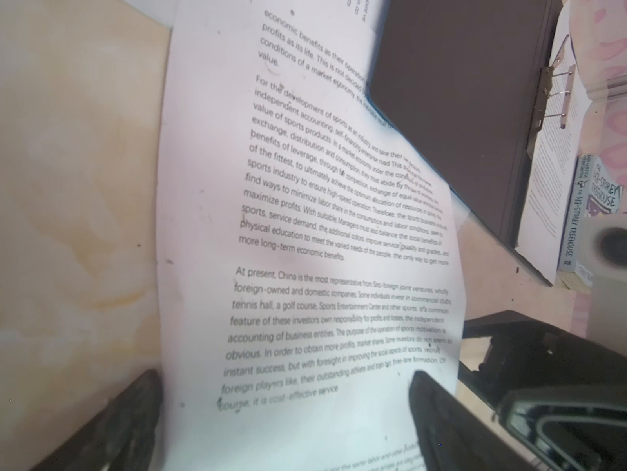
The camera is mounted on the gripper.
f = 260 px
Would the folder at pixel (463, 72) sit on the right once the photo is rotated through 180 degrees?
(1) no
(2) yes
1

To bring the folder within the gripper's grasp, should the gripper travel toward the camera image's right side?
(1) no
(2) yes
2

